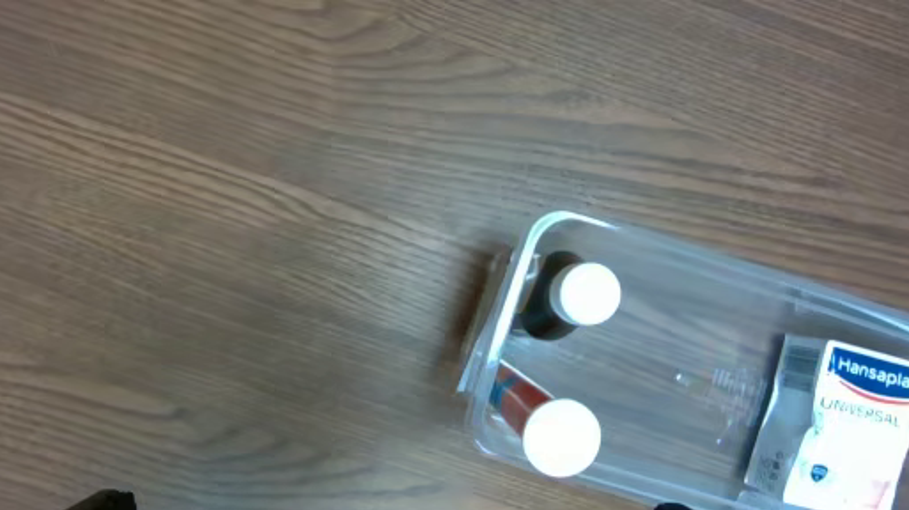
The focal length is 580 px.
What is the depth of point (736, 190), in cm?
39.4
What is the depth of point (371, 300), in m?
0.382
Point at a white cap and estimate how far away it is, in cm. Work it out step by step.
Location: (562, 427)
Edge pixels: (561, 399), (561, 477)
Apparent size = 477 − 399 = 78 px
Actual size ≈ 3.5 cm
Distance = focal length × actual size / apparent size = 580 × 3.5 / 78 = 26.0 cm
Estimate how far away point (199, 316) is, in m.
0.377
